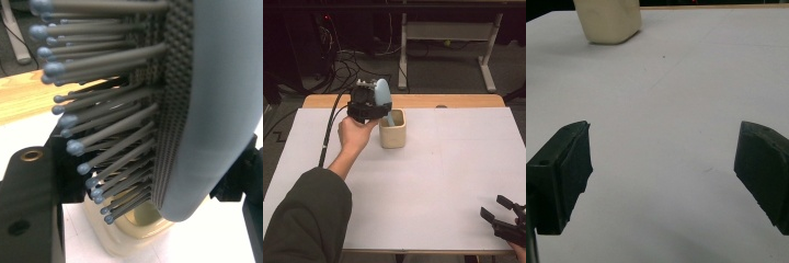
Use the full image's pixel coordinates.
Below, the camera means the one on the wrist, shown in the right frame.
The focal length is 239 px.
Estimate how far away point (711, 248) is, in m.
0.12
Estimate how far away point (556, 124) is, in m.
0.24
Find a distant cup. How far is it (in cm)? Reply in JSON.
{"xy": [608, 20], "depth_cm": 34.6}
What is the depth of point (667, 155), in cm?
17.8
